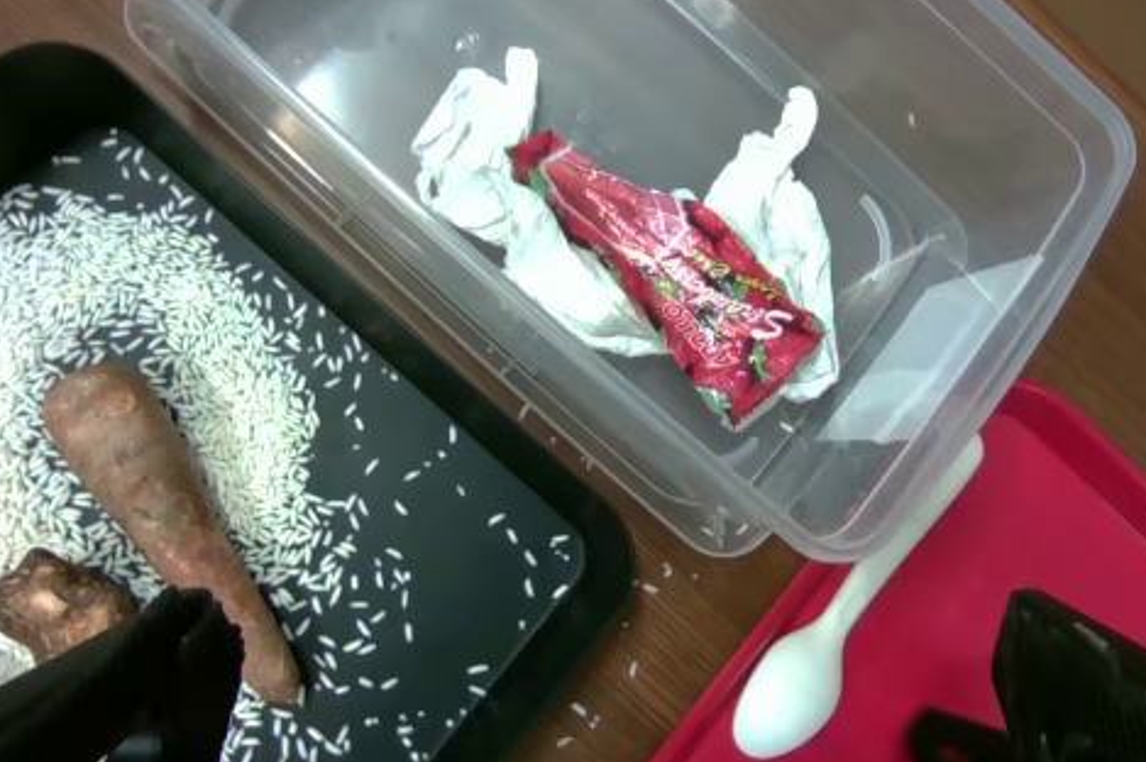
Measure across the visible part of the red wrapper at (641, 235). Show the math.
Real span ≈ 13.6 cm
Endpoints: (543, 133), (784, 383)
Apparent span = √((784 − 543)² + (383 − 133)²) = 347 px
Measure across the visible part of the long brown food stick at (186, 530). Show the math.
Real span ≈ 12.4 cm
Endpoints: (72, 374), (299, 686)
Apparent span = √((299 − 72)² + (686 − 374)²) = 386 px
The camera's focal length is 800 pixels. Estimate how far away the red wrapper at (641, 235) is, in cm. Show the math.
Distance = focal length × real span / apparent span = 800 × 13.6 / 347 = 31.4 cm
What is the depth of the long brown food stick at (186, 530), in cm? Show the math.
Distance = focal length × real span / apparent span = 800 × 12.4 / 386 = 25.7 cm
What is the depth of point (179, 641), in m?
0.084
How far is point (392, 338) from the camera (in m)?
0.298
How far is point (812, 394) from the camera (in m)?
0.315
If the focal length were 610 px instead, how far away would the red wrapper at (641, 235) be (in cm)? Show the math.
Distance = focal length × real span / apparent span = 610 × 13.6 / 347 = 23.9 cm
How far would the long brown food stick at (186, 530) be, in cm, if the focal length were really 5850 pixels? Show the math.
Distance = focal length × real span / apparent span = 5850 × 12.4 / 386 = 187.9 cm
